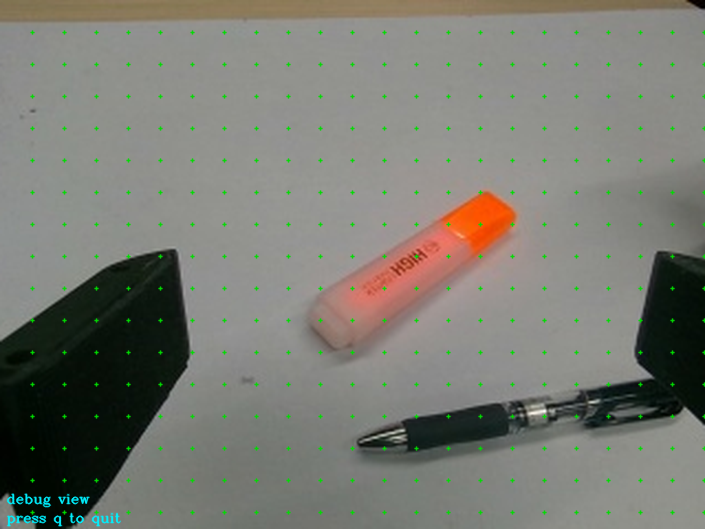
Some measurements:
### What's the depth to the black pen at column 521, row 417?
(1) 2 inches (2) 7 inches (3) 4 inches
2

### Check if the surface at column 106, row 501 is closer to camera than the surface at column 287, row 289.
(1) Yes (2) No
1

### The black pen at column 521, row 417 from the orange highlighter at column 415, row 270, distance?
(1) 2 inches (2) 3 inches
2

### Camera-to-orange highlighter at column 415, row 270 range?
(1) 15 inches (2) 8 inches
2

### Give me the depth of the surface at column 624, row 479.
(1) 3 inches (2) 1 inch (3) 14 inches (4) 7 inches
4

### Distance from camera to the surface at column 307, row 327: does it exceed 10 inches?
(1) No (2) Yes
1

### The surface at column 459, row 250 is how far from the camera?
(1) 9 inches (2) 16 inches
1

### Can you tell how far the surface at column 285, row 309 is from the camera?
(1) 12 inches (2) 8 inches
2

